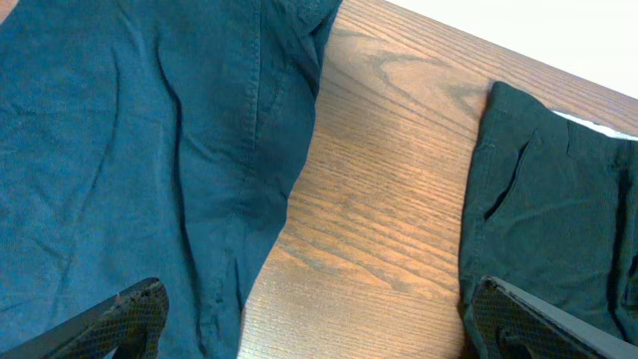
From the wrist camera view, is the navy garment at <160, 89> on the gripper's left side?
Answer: Yes.
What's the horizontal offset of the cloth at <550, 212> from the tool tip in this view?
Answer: Right 28.0 cm.
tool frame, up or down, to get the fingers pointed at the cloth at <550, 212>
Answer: Down.
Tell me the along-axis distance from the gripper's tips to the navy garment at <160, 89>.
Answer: About 19.0 cm.
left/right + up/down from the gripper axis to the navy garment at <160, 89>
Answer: Left 12.7 cm; up 2.4 cm.
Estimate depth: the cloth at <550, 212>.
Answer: About 39.2 cm.
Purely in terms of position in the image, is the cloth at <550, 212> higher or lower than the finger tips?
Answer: Higher.
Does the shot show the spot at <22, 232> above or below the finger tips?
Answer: Above.
